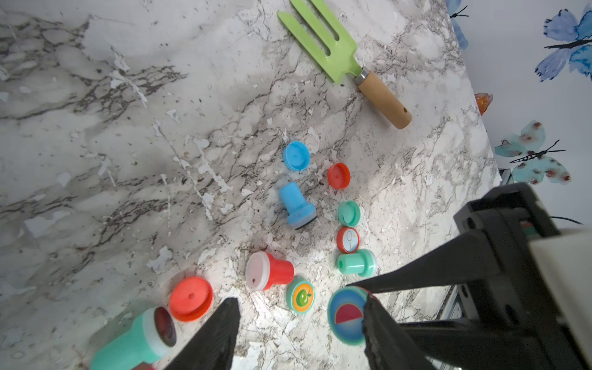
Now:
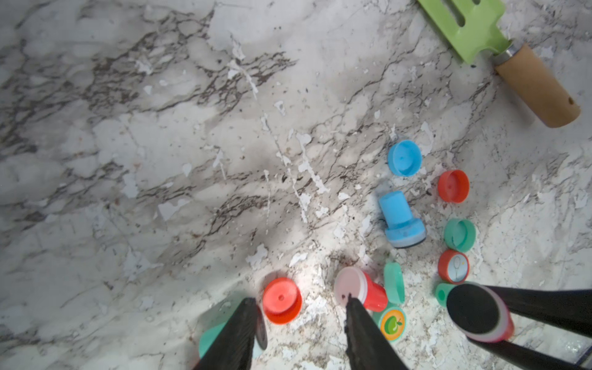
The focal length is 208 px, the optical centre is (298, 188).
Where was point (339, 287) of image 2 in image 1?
[249, 274]
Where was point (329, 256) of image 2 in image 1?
[239, 248]
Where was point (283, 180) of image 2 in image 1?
[183, 182]
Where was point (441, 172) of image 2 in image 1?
[329, 166]
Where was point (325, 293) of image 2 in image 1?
[238, 284]
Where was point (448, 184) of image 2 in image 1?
[335, 174]
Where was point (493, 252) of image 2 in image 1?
[376, 224]
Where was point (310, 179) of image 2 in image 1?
[211, 180]
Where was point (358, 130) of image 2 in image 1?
[254, 135]
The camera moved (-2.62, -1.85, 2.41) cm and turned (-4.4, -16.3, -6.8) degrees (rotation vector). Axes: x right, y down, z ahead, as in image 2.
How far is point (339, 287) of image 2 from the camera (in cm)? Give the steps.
Same point in image 1: (249, 274)
Lens distortion: small, but non-square pixels can throw off triangulation
Depth ≈ 14.6 cm
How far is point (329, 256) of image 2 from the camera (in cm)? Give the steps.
Same point in image 1: (239, 248)
Lens distortion: small
Without the rotation = (239, 248) rotated by (4.4, 16.3, 6.8) degrees = (295, 225)
Parallax in x = 295 - 329 = -34 px
Pixels from centre = 295 - 298 = -3 px
Depth = (focal length · move right - pixels from centre · move ahead) / parallax = (208 · (-2.62) - (-3) · 2.41) / (-34) = (-544.96 - (-7.23)) / (-34) = -537.73 / (-34) = 15.8 cm
